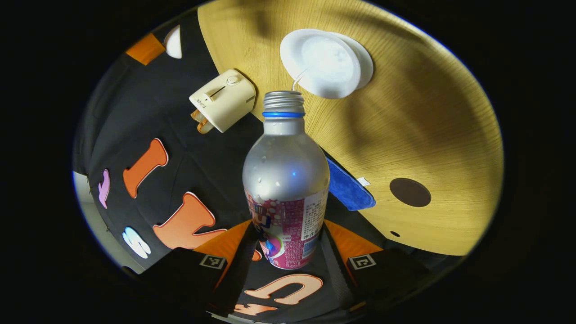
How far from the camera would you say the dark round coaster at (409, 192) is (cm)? Around 24.8 centimeters.
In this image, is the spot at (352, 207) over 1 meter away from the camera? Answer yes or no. No.
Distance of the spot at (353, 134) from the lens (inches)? Around 11.1 inches.
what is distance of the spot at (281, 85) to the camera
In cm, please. Around 33.0 centimeters.
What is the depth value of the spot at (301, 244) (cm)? Around 10.8 centimeters.
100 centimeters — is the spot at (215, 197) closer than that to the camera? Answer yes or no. Yes.
